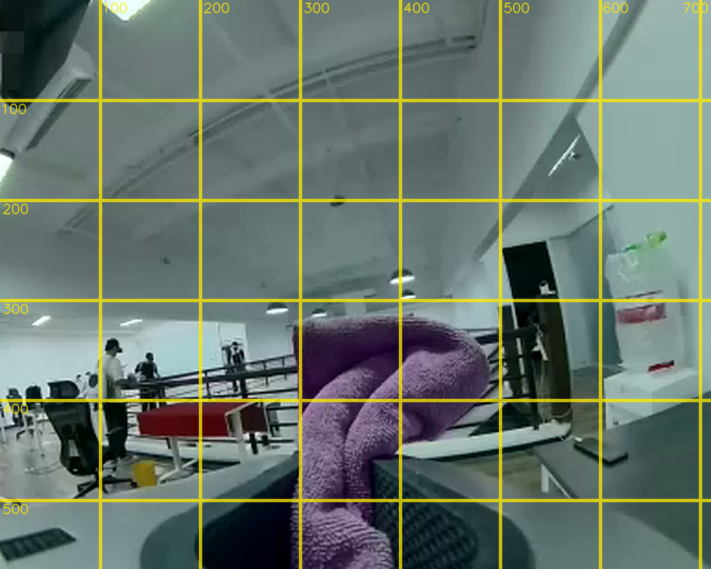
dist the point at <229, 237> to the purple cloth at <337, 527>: 4.93 m
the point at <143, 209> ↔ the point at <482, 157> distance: 4.24 m
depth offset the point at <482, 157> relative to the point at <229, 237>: -1.69 m
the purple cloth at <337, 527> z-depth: 0.08 m
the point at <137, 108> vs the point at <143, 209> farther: the point at <143, 209>
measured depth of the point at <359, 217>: 4.81 m
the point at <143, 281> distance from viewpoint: 3.83 m
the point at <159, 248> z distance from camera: 4.16 m
